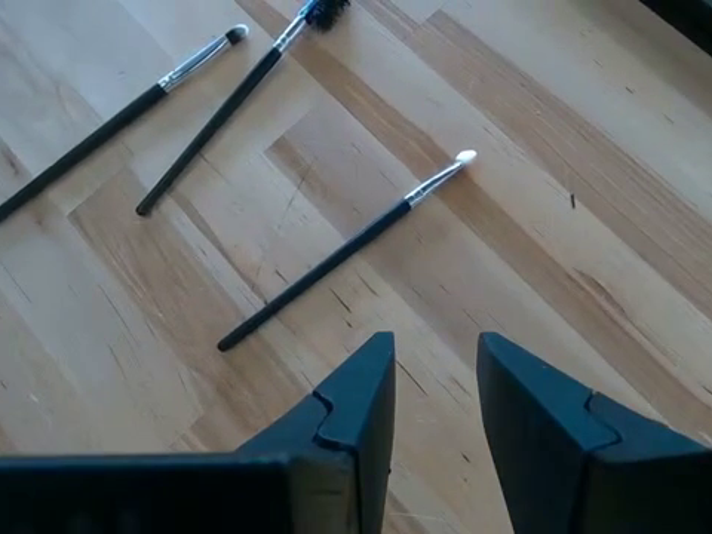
<question>What's the camera's distance to the spot at <491, 367>? Answer in centimetres.</question>
<answer>roughly 9 cm</answer>
<question>Is the spot at <330, 318> further away from the camera than the spot at <107, 140>? Write 1 for yes and 0 for no.</question>
<answer>0</answer>
<question>Has the spot at <699, 126> got more than 36 cm of space between it and the camera? Write 1 for yes and 0 for no.</question>
<answer>0</answer>
<question>Give me the depth of the spot at <196, 316>. Answer in centimetres.</question>
<answer>roughly 22 cm</answer>
<question>What distance is the spot at <114, 306> from the camera at? Answer in centimetres.</question>
<answer>roughly 23 cm</answer>
<question>how far away is the spot at <637, 159> from the camera in this shot
Answer in centimetres.</question>
<answer>roughly 21 cm</answer>
<question>How far is it from the spot at <330, 318> over to the spot at <699, 126>? Answer in centimetres.</question>
<answer>roughly 19 cm</answer>
